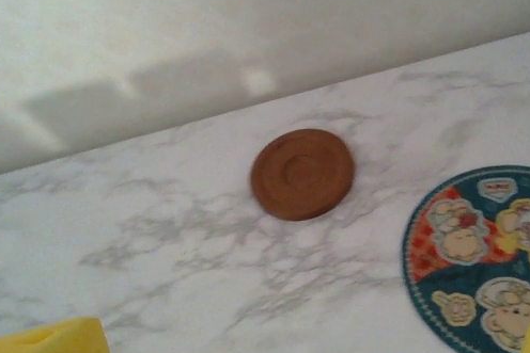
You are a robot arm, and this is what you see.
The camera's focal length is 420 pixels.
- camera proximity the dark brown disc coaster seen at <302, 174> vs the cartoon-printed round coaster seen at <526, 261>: the cartoon-printed round coaster
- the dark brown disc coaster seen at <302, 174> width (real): 10.7 cm
